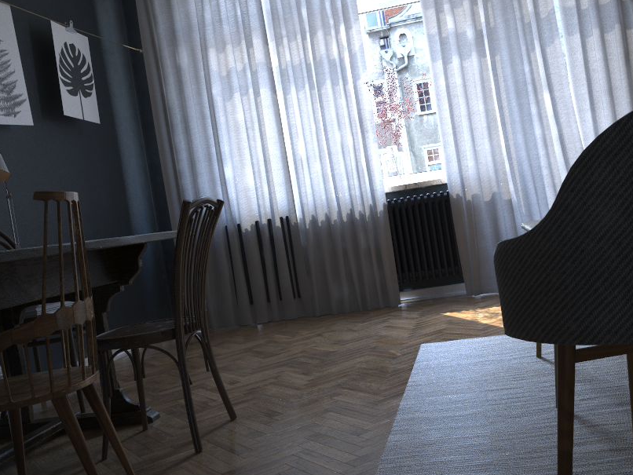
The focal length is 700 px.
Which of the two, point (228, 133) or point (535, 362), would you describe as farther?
point (228, 133)

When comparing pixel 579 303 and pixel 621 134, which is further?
pixel 579 303

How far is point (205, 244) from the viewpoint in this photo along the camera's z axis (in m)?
2.48

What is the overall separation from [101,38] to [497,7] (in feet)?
8.75

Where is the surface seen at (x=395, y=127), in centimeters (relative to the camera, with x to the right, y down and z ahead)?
(58, -80, 505)

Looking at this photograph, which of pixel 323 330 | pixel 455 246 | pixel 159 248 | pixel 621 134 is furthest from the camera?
pixel 159 248

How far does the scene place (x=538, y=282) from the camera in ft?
4.61

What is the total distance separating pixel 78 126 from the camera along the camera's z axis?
452 centimetres

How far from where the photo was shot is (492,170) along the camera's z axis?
4.65m

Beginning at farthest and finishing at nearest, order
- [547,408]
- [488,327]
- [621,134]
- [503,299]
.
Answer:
[488,327]
[547,408]
[503,299]
[621,134]

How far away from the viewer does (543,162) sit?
4545 millimetres

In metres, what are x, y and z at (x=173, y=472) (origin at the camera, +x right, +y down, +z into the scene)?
(-0.43, 0.70, 2.11)

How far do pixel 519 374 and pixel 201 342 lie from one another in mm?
1170

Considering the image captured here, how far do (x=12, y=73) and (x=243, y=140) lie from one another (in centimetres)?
169

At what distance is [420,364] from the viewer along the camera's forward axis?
2.95 m

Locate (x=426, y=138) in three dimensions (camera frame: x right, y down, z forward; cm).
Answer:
(82, -73, 512)

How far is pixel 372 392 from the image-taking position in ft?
8.68

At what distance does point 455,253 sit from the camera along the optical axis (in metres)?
4.76

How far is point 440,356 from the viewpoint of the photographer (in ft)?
9.99

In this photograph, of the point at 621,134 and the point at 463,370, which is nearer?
the point at 621,134

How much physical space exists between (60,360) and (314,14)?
280 centimetres

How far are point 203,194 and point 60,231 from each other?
3.44m

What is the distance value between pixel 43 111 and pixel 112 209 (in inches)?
33.5
